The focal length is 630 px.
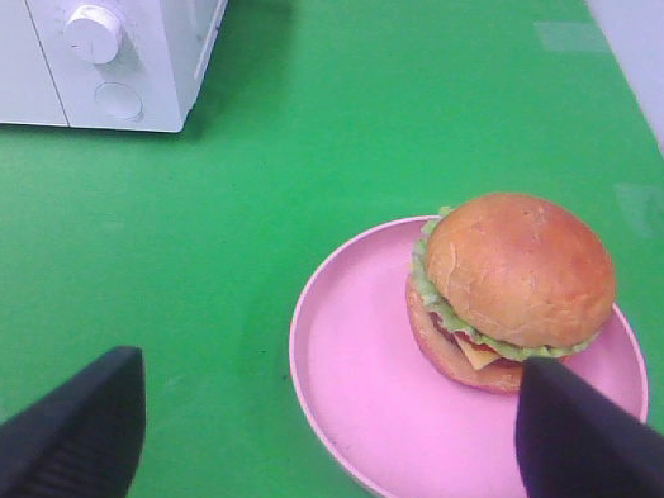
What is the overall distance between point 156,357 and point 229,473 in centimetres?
8.8

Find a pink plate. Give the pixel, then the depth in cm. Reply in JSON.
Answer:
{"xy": [364, 393], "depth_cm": 37.9}

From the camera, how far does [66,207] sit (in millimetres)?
475

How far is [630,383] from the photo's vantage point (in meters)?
0.366

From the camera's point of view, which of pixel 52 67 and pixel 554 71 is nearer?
pixel 52 67

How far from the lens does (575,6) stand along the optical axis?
67.5 cm

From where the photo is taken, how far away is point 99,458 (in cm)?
9.6

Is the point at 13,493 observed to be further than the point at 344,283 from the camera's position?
No

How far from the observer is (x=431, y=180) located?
0.503m

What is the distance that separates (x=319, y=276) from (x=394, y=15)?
1.198 ft

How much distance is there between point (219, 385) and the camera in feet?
1.266

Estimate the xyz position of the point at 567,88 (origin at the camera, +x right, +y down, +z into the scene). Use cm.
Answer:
(21.8, -14.9, 58.4)

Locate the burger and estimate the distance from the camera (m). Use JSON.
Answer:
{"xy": [516, 284], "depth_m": 0.327}

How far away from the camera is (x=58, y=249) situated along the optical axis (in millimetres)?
450

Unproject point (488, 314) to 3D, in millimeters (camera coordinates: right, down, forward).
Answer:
(81, 34, 331)

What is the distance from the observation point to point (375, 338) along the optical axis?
40.3 cm

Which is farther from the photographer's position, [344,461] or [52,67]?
[52,67]

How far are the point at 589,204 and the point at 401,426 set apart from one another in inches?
9.59

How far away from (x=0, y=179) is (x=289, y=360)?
0.908 feet
